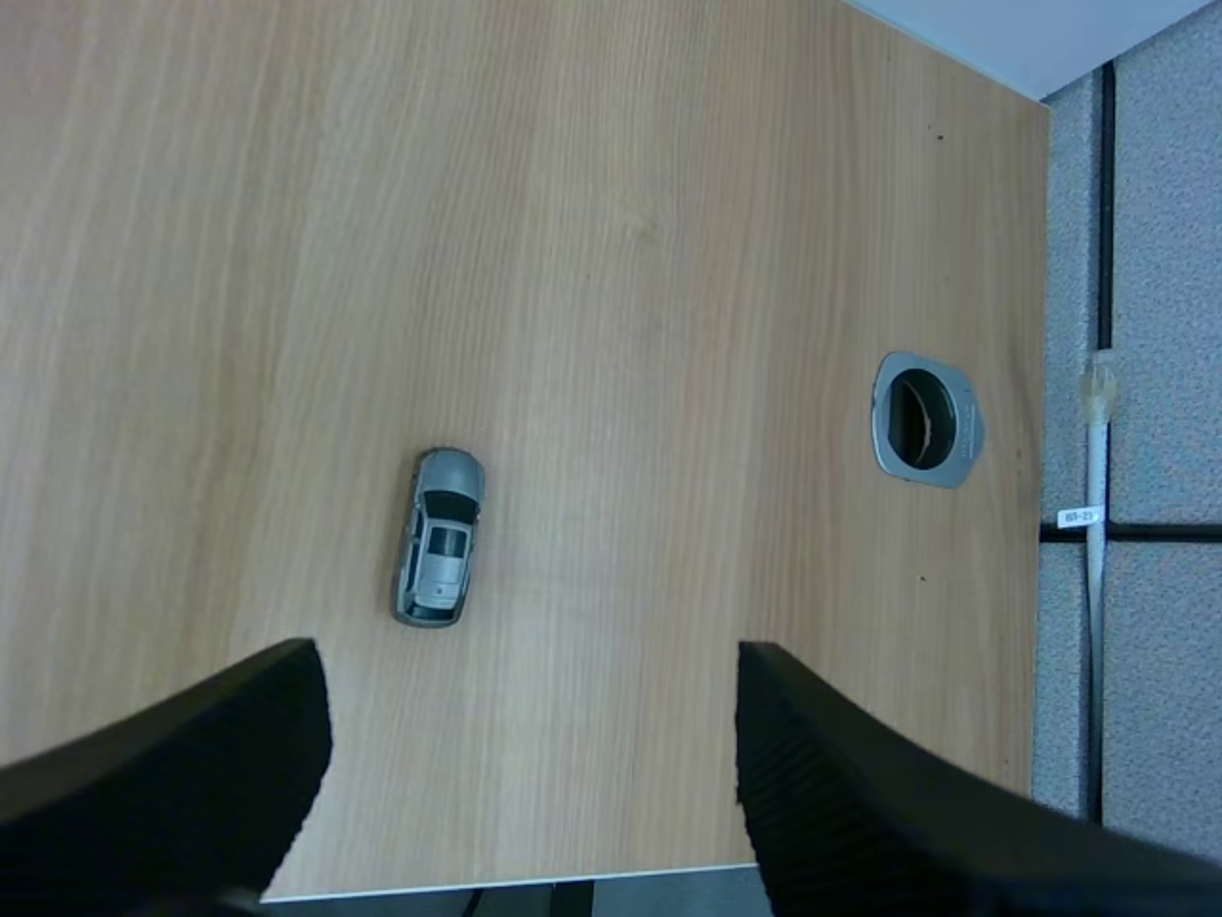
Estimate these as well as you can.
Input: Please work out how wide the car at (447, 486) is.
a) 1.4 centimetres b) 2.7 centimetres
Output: b
